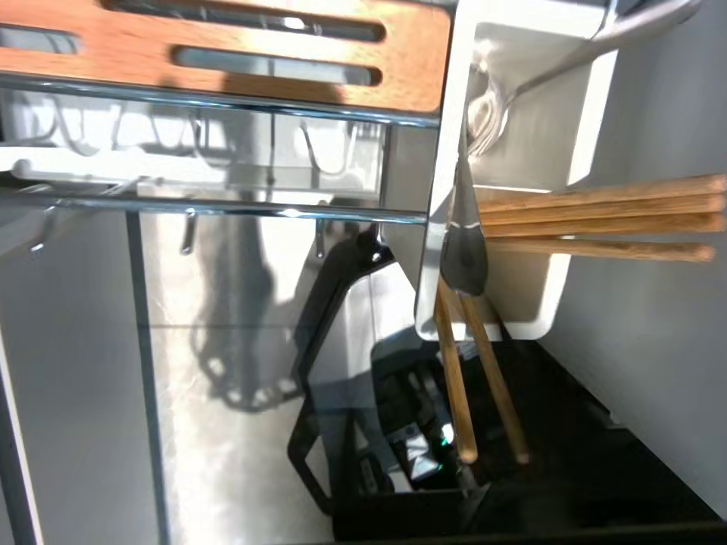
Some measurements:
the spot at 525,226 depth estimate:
27.5 cm
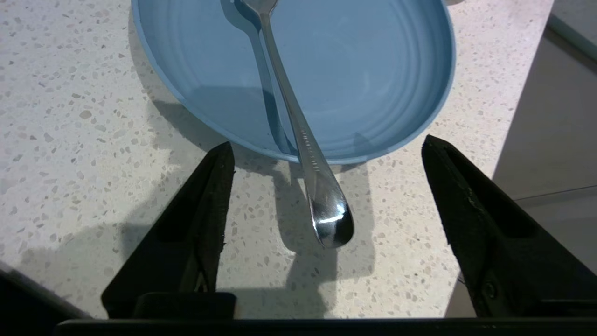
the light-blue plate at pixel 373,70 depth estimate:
20.9 cm
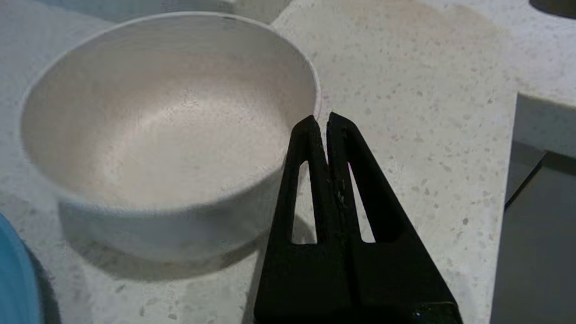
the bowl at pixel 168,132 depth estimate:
20.4 cm
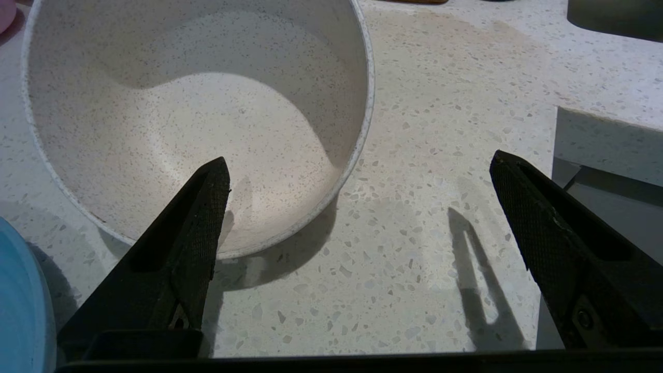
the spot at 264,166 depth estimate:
17.0 cm
